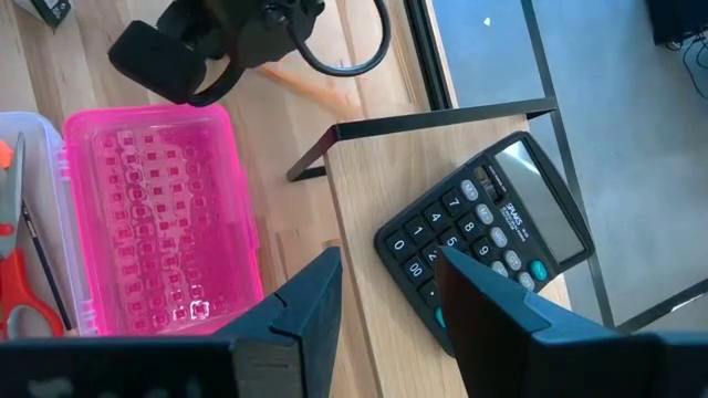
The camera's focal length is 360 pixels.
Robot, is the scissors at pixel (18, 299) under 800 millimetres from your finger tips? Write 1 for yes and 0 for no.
1
